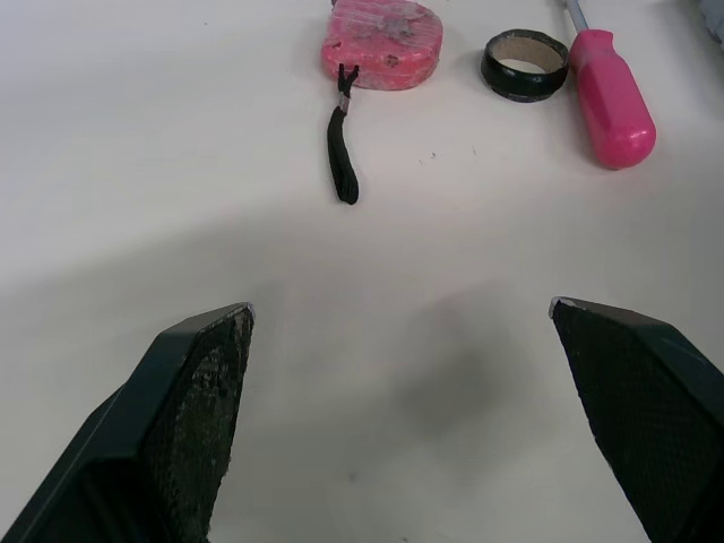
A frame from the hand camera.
> Which of point (353, 437) or point (119, 399) is the shorter distance from the camera?
point (119, 399)
> Which of point (537, 121) or point (651, 358) is the shorter distance from the camera?
point (651, 358)
> What's the range from the camera to point (470, 404)?
0.116m
> Checking: how far is point (537, 121) from point (119, 399)?
0.173m
